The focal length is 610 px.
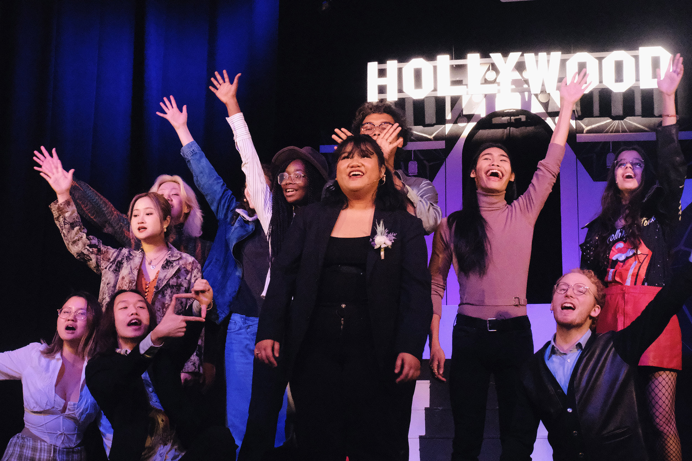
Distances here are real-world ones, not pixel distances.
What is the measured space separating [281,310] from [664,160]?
2.11m

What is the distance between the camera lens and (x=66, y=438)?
2.73 meters

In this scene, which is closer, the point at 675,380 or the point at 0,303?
the point at 675,380

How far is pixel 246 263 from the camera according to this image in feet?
10.6

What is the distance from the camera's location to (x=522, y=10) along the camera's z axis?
15.2ft

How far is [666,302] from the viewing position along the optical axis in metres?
2.29

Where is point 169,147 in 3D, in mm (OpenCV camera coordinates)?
(-1200, -568, 4164)

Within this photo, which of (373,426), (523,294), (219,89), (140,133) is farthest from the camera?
(140,133)

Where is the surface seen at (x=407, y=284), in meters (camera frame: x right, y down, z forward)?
(0.22, 0.20, 2.22)

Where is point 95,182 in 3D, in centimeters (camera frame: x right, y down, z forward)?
(-163, -31, 397)

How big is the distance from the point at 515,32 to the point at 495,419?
2966mm

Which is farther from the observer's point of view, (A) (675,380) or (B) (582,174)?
(B) (582,174)

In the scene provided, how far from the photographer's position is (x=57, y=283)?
12.4 feet

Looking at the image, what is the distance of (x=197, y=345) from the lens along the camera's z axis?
308 cm

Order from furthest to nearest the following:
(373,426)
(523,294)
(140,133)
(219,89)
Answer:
(140,133), (219,89), (523,294), (373,426)

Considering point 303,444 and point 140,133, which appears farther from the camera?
point 140,133

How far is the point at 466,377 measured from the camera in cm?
263

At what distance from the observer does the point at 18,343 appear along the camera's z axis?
3.64m

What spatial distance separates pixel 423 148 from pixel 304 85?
1.08 m

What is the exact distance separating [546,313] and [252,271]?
2241 millimetres

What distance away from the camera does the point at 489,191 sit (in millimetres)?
2998

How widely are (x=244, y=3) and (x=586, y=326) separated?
320cm

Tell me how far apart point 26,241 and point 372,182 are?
8.11 ft
